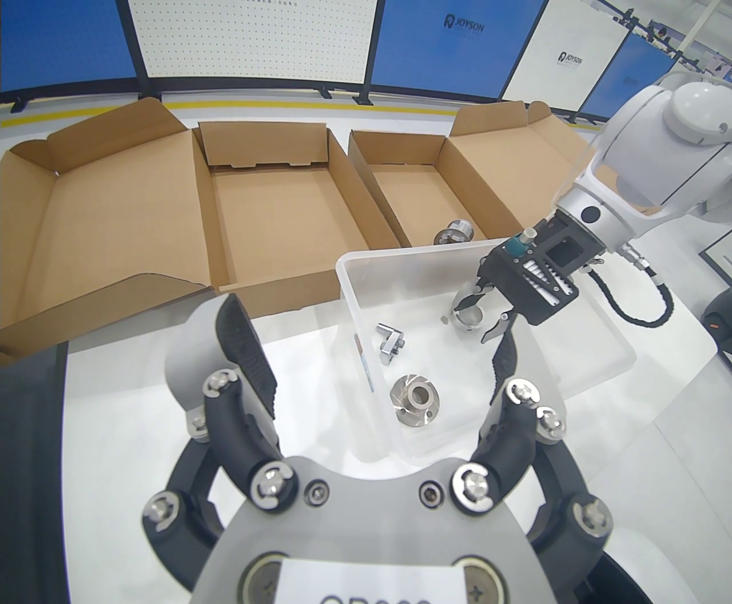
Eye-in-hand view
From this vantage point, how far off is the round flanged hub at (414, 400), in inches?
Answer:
12.0 inches
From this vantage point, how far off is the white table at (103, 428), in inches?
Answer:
9.7 inches
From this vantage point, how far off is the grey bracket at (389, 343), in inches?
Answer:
13.1 inches
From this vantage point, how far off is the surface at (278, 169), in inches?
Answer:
19.2 inches
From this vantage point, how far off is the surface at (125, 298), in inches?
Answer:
9.2 inches
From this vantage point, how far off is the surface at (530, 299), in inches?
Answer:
8.0 inches
